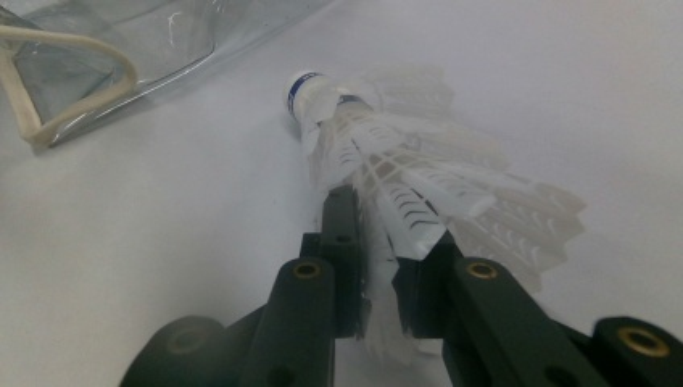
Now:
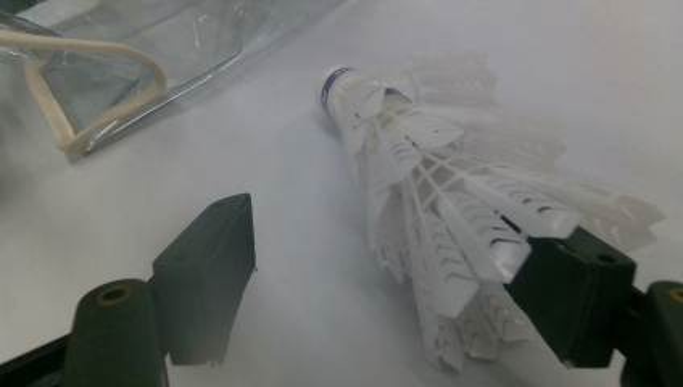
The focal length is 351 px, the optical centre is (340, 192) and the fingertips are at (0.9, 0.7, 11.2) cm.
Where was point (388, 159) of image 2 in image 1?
[333, 162]
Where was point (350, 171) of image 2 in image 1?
[304, 173]
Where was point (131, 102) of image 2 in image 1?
[101, 96]
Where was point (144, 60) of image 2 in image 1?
[115, 55]
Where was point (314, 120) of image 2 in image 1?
[282, 122]
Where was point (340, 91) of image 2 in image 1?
[306, 95]
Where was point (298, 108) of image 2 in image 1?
[268, 110]
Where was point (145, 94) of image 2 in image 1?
[116, 89]
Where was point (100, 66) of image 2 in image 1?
[74, 58]
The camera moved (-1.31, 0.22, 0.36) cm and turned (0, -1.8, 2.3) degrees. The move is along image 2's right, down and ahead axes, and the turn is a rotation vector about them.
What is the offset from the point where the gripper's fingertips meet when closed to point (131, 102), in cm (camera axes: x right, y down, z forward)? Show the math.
Match in image 1: (101, 96)
Lens distortion: small
With the camera's turn undone = (101, 96) rotated by (0, 1.8, -2.3) degrees = (113, 107)
Disparity in x = 113 - 131 = -18 px
Pixels from centre = 113 - 340 = -227 px
Depth = (focal length * move right - pixels from centre * move ahead) / disparity = (351 * (-1.31) - (-227) * 0.36) / (-18) = (-459.81 - (-81.72)) / (-18) = -378.09 / (-18) = 21.0 cm
Right of the camera: about -12.7 cm
Down from the camera: about -5.5 cm
From the fingertips = (right, down, depth) - fingertips = (-12.7, -5.5, 21.0) - (0.9, 0.7, 11.2) = (-13.6, -6.2, 9.8) cm
Between the fingers? no
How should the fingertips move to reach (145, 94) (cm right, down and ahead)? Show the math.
Match in image 1: (116, 89)
Lens distortion: small
With the camera's turn undone = (116, 89) rotated by (0, 1.8, -2.3) degrees = (127, 100)
Disparity in x = 127 - 145 = -18 px
Pixels from centre = 127 - 340 = -213 px
Depth = (focal length * move right - pixels from centre * move ahead) / disparity = (351 * (-1.31) - (-213) * 0.36) / (-18) = (-459.81 - (-76.68)) / (-18) = -383.13 / (-18) = 21.3 cm
Right of the camera = (x - centre x) * depth / focal length = (145 - 340) * 21.3 / 351 = -11.8 cm
Down from the camera = (y - centre y) * depth / focal length = (94 - 192) * 21.3 / 351 = -5.9 cm
From the fingertips = (right, down, depth) - fingertips = (-11.8, -5.9, 21.3) - (0.9, 0.7, 11.2) = (-12.7, -6.6, 10.1) cm
Between the fingers? no
